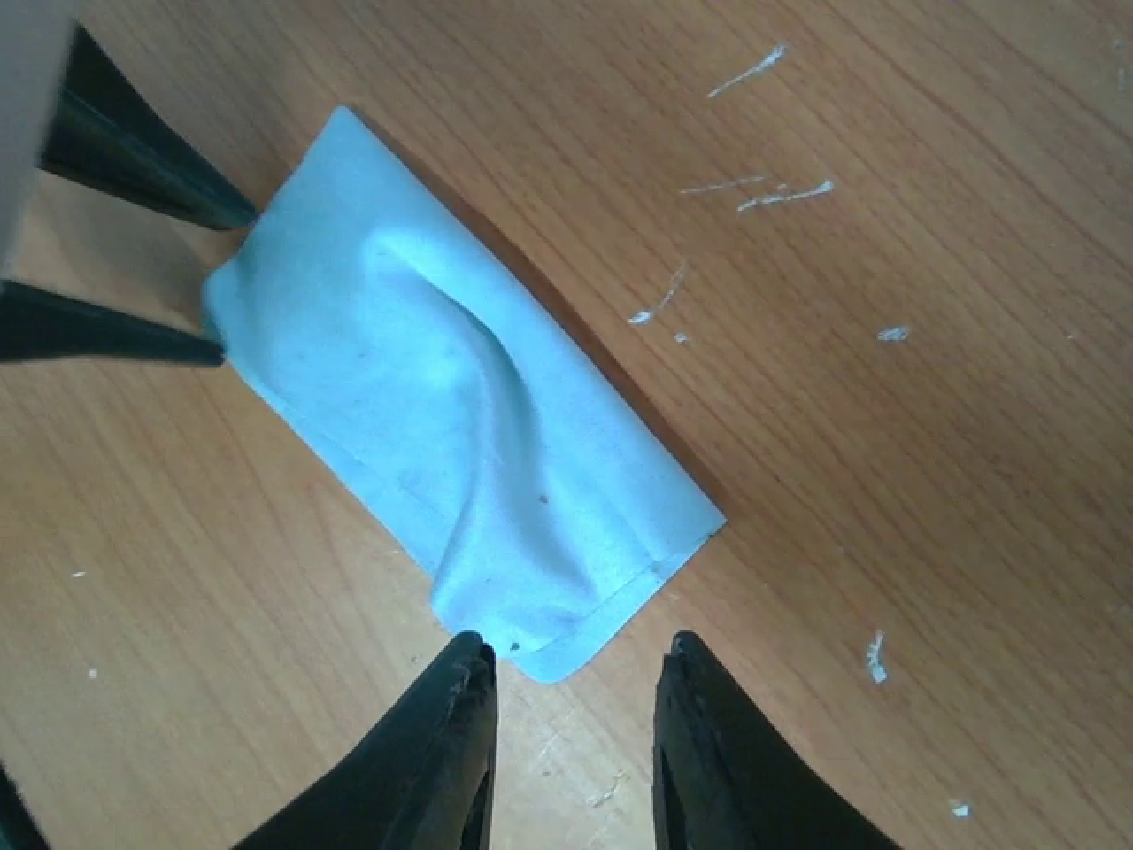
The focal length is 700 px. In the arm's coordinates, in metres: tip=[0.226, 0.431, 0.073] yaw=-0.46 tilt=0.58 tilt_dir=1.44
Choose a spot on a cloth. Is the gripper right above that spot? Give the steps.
Cloth: pixel (376, 323)
Where the gripper would land: (634, 583)
Gap right in the image ≈ -0.063 m
Gap up in the image ≈ 0.061 m
Image right, in the arm's axes = (cos(yaw), sin(yaw)) = (cos(-0.46), sin(-0.46)) = (0.896, -0.444)
Image up, in the arm's axes = (-sin(yaw), cos(yaw)) = (0.444, 0.896)
Move = gap right · image right + gap up · image up = -0.063 · (0.896, -0.444) + 0.061 · (0.444, 0.896) = (-0.029, 0.083) m
Target = tip + move = (0.226, 0.431) + (-0.029, 0.083) = (0.197, 0.514) m
Distance to move = √((-0.029)² + 0.083²) = 0.088 m
Lined up (within 0.02 m)? 0.088 ≥ 0.02, so no
